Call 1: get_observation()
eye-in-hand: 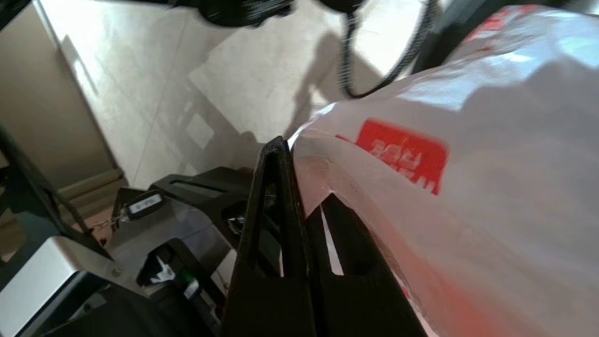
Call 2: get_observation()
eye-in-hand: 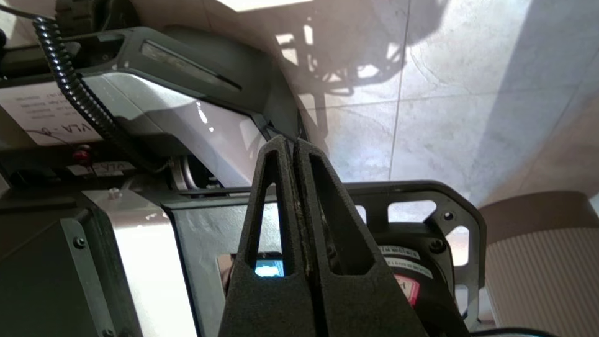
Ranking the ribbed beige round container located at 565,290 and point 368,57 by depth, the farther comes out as the ribbed beige round container located at 565,290.
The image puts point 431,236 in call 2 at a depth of 11.5 inches.
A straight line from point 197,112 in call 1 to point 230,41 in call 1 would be 6.8 inches long.
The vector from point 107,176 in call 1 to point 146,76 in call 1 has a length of 14.8 inches.
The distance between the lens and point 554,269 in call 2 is 32.6 inches.
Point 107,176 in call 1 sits 43.4 inches from the camera.
